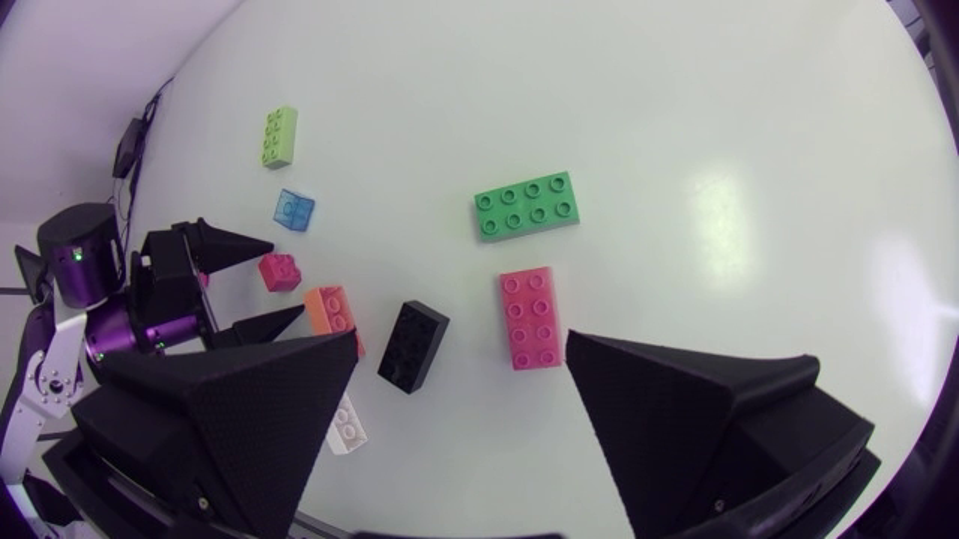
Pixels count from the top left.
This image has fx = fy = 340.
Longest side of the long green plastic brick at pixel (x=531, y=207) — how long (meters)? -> 0.063 meters.
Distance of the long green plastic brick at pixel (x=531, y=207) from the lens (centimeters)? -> 20.8 centimeters.
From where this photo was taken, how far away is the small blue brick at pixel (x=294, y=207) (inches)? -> 11.1 inches.
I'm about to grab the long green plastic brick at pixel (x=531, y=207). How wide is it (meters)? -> 0.032 meters.
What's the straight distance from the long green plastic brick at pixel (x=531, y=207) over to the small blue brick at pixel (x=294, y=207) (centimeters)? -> 21.0 centimeters.
